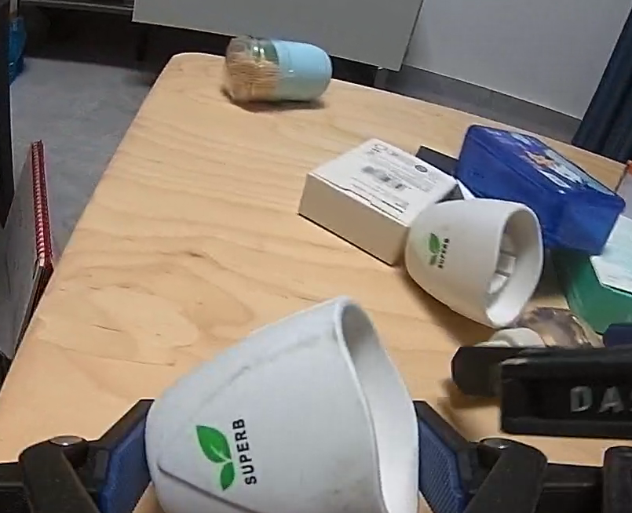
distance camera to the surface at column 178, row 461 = 4.5 inches
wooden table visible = Yes
